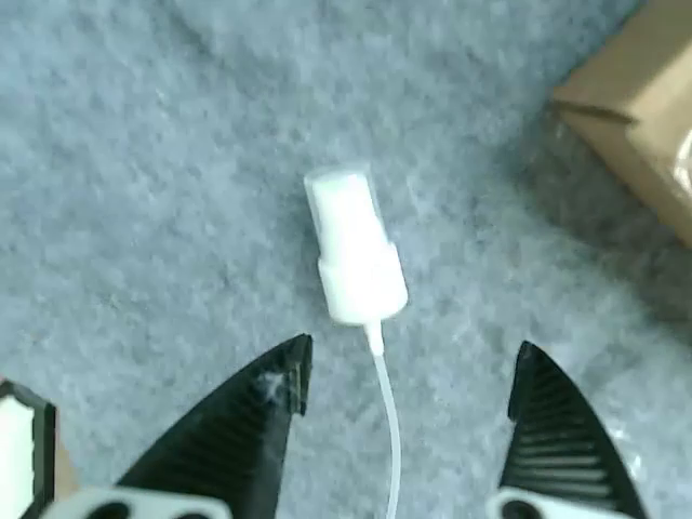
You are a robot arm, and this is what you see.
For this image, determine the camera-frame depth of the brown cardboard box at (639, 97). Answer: 0.087 meters
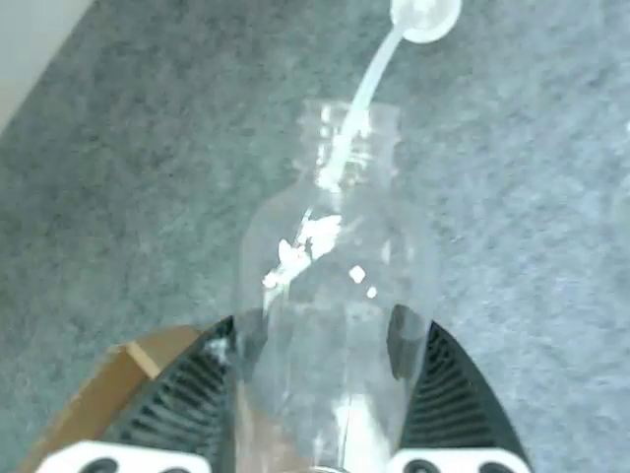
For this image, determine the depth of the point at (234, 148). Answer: 0.217 meters
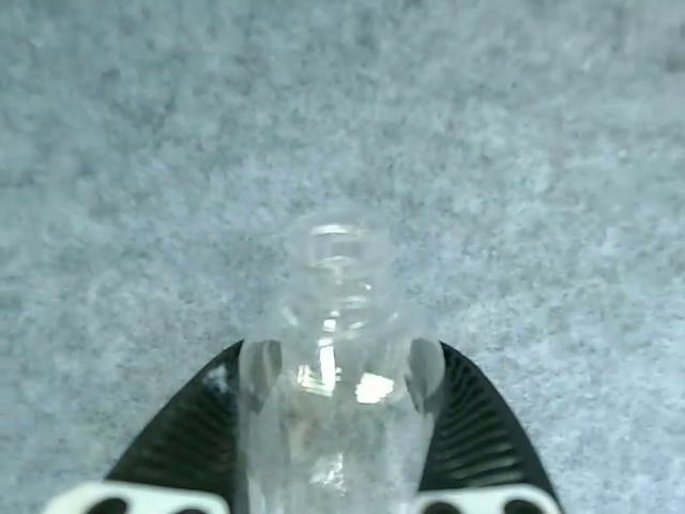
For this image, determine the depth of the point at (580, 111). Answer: 0.108 meters
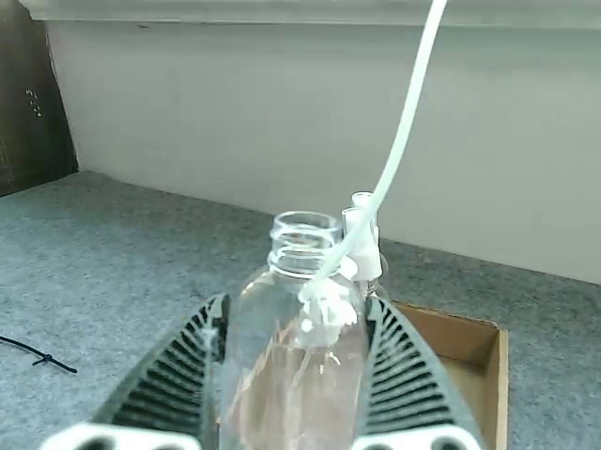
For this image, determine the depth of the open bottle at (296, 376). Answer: 0.108 meters
